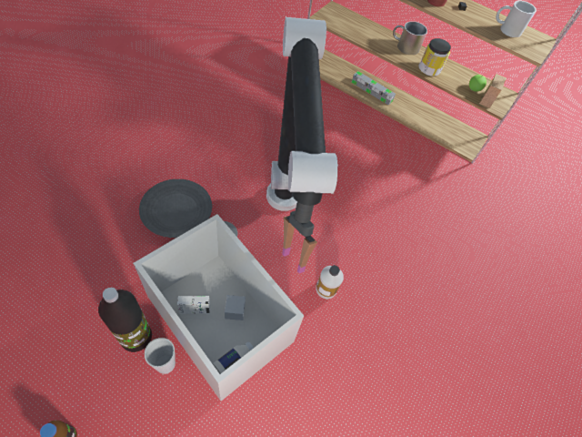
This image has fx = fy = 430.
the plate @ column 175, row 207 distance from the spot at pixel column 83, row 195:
1 foot.
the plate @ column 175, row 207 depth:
5 feet.
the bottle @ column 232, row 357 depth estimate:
4 feet.
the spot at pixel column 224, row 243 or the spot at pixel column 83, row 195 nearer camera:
The spot at pixel column 224, row 243.
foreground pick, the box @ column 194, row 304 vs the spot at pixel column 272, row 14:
The box @ column 194, row 304.
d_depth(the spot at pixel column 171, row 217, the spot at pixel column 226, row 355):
1 foot.
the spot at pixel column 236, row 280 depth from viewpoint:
4 feet.
